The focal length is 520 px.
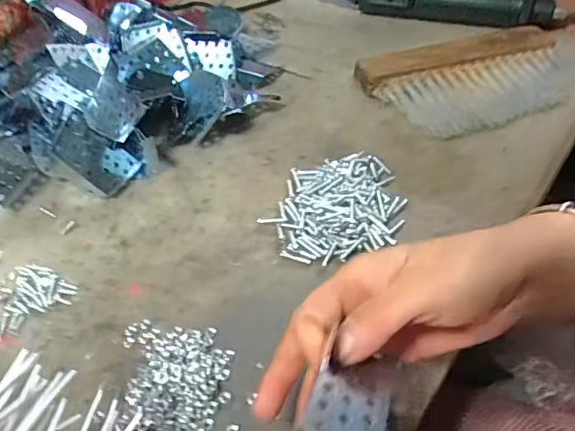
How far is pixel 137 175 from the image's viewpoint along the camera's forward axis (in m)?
0.446

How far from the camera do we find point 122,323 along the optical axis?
0.350m

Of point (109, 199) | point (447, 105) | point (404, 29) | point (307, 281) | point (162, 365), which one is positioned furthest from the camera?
point (404, 29)

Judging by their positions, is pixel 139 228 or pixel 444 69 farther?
pixel 444 69

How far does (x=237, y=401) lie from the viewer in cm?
31.5

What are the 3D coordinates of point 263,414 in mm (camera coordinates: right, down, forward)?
(-13, 103, 270)

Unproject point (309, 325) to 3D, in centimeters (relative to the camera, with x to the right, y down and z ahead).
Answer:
(1.1, 5.6, 26.8)

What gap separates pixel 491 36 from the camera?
1.841ft

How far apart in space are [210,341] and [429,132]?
27.9 centimetres

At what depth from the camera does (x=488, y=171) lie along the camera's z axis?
1.472 ft

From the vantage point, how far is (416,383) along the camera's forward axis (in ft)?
1.066

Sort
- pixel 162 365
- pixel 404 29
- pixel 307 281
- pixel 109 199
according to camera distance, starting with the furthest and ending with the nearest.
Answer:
1. pixel 404 29
2. pixel 109 199
3. pixel 307 281
4. pixel 162 365

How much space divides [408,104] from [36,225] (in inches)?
13.88

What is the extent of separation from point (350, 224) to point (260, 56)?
0.877 feet

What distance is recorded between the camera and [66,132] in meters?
0.422

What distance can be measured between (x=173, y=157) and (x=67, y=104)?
0.101 meters

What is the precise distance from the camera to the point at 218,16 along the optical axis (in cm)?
60.9

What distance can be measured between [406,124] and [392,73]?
56 mm

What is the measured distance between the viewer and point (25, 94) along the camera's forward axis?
442mm

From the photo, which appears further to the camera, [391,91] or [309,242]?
[391,91]

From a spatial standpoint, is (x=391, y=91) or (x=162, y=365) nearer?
(x=162, y=365)

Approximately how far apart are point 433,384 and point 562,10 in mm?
466

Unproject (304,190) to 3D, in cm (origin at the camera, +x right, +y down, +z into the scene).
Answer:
(1.3, -2.1, 42.6)
